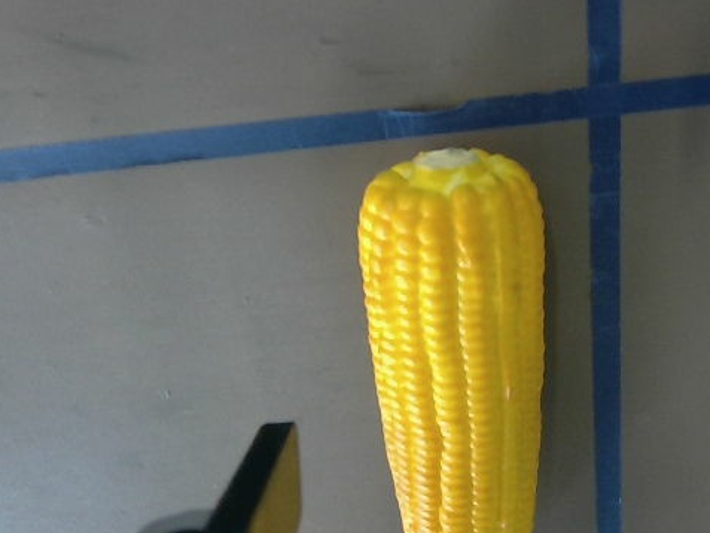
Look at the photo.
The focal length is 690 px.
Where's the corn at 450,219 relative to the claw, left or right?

For the corn at 450,219, it's left.

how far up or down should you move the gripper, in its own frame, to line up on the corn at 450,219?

It's 0.048 meters up in the gripper's frame.

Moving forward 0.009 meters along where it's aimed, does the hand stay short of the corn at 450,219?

yep

